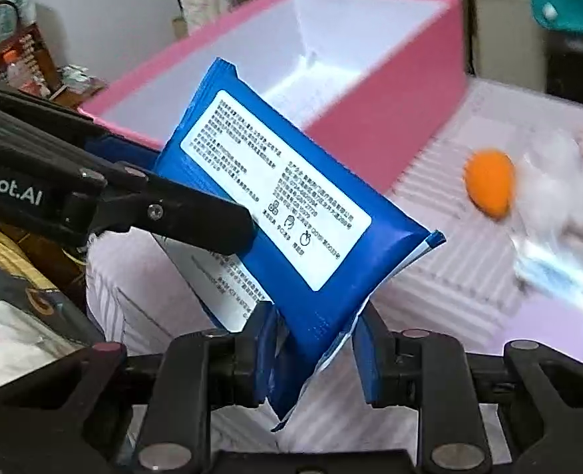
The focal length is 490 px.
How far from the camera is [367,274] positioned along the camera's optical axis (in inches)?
5.26

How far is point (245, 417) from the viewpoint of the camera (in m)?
0.28

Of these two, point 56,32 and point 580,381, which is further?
point 56,32

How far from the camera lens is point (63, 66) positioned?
1.34 meters

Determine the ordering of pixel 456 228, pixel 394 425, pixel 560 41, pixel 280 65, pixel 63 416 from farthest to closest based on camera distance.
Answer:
pixel 560 41, pixel 280 65, pixel 456 228, pixel 394 425, pixel 63 416

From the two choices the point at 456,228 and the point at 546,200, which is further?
the point at 456,228

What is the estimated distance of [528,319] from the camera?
0.24 metres

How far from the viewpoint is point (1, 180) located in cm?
10.6

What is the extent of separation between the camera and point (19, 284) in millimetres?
870

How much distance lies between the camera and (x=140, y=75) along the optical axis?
15.64 inches

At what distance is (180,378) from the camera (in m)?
0.08

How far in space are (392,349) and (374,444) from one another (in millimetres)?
169

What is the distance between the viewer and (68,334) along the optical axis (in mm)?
890

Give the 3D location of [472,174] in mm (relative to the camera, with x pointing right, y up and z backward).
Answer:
(130, 44, -339)

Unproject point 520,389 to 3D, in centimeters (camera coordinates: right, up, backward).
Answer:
(4.0, -2.8, -7.9)

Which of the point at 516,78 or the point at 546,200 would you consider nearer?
the point at 546,200

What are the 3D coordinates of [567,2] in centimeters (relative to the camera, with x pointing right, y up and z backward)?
(51.5, 43.2, -74.6)

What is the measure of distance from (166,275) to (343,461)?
327 mm

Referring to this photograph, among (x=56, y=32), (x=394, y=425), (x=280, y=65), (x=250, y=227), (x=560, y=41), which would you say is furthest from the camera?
(x=56, y=32)

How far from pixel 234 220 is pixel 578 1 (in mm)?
904

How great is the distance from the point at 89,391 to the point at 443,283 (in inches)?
10.68

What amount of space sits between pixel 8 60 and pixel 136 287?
2.921 feet

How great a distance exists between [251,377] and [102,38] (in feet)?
5.17
